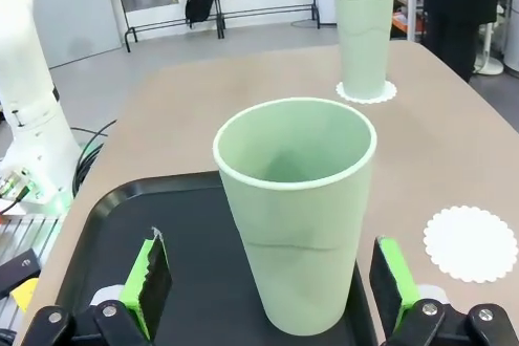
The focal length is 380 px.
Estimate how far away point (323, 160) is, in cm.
24.3
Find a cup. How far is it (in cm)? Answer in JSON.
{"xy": [295, 207], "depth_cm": 17.0}
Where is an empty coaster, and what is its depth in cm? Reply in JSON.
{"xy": [470, 242], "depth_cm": 31.0}
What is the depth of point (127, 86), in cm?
295.9
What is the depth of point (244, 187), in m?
0.173
